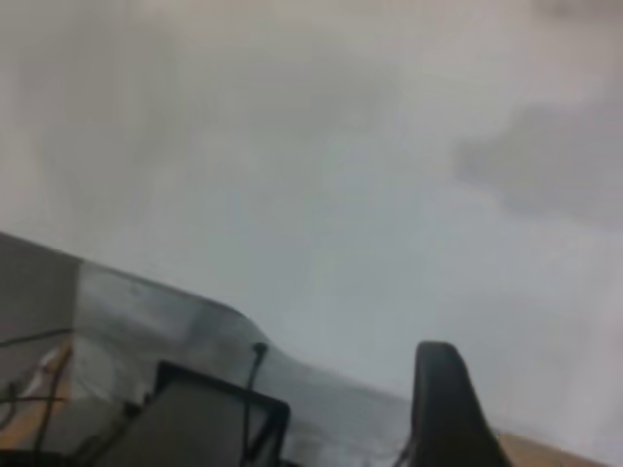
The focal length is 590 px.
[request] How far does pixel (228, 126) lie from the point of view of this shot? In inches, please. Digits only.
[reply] 14.4
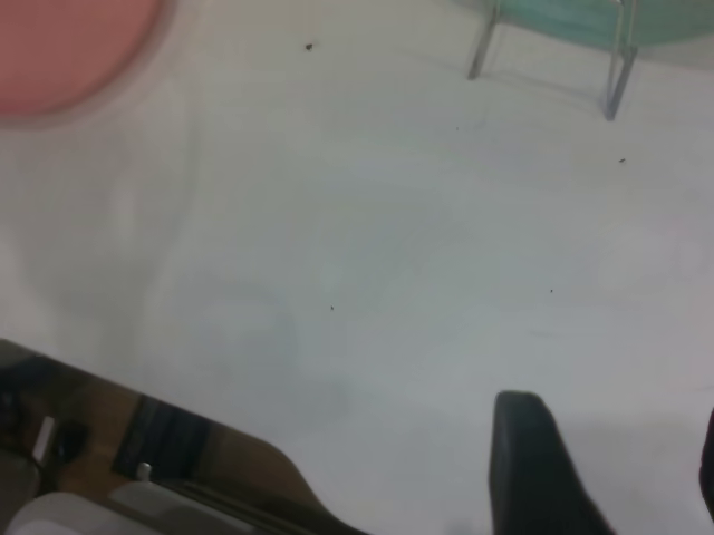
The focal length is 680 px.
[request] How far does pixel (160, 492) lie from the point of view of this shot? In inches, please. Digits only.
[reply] 41.0
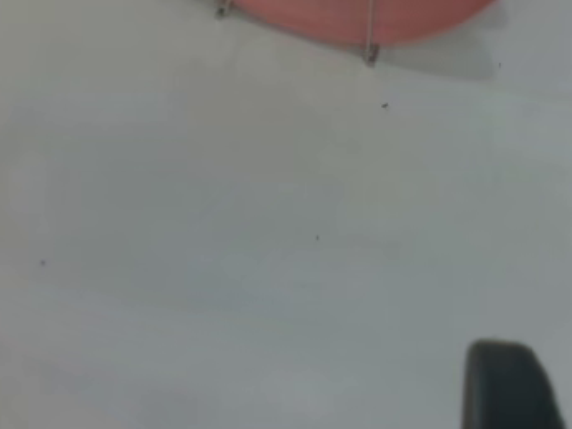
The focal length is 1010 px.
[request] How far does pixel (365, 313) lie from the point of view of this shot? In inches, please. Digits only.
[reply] 18.3
